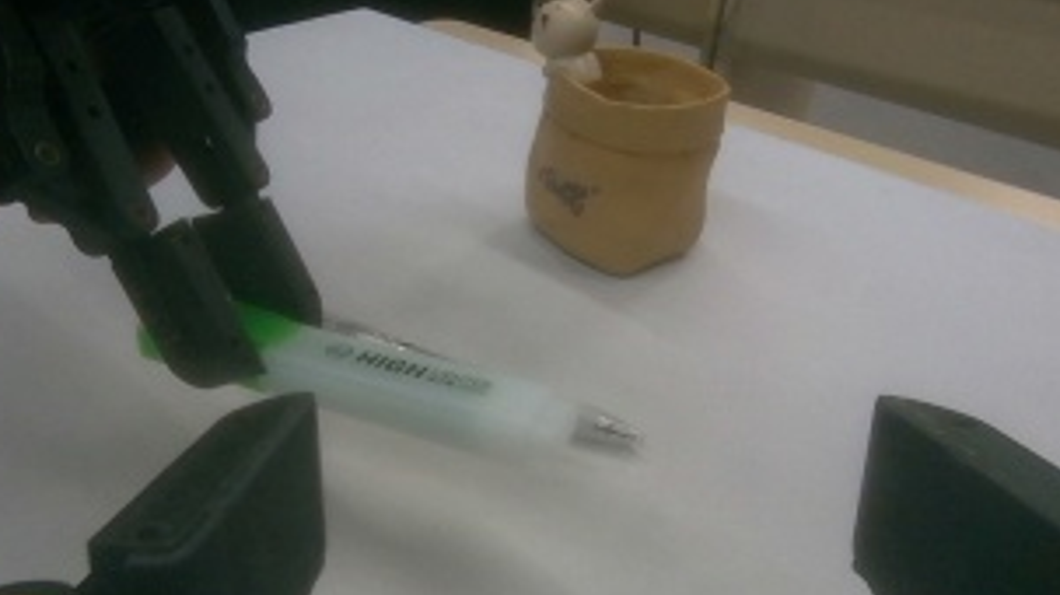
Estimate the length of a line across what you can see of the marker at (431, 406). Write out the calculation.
Actual size ≈ 2.0 cm
Edge pixels: (423, 436), (445, 359)
Apparent size = √((445 - 423)² + (436 - 359)²) = 80 px
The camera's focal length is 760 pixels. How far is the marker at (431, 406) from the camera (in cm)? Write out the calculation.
Depth = focal length × actual size / apparent size = 760 × 2.0 / 80 = 19.0 cm
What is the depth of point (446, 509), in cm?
23.2
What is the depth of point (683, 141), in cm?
30.1
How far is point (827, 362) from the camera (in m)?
0.297
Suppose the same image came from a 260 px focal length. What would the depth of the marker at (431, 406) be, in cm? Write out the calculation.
Depth = focal length × actual size / apparent size = 260 × 2.0 / 80 = 6.5 cm
